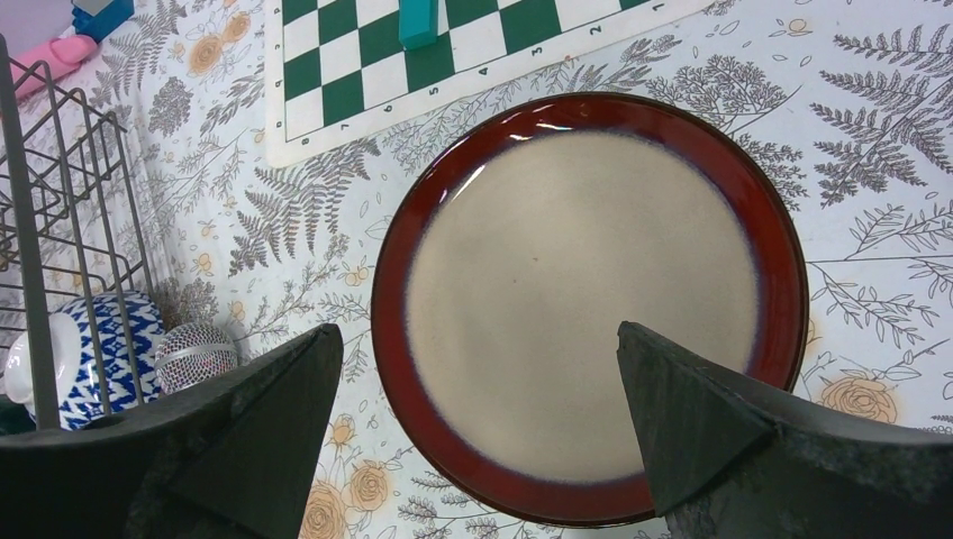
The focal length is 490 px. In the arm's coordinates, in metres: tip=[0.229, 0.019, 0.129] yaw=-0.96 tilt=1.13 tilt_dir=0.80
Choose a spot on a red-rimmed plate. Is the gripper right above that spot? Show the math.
Red-rimmed plate: at (586, 304)
Spot straight below the gripper: (558, 351)
Offset right in the image ≈ 0.015 m
Offset up in the image ≈ 0.023 m
Image right, in the arm's axes = (cos(yaw), sin(yaw)) = (cos(-0.96), sin(-0.96)) = (0.574, -0.819)
Image up, in the arm's axes = (-sin(yaw), cos(yaw)) = (0.819, 0.574)
Move = offset right * image right + offset up * image up = 0.015 * (0.574, -0.819) + 0.023 * (0.819, 0.574) = (0.027, 0.001) m
Target = tip + move = (0.229, 0.019) + (0.027, 0.001) = (0.256, 0.020) m
Distance to move = sqrt(0.027^2 + 0.001^2) = 0.027 m
Lined up (within 0.02 m)? 0.027 >= 0.02, so no
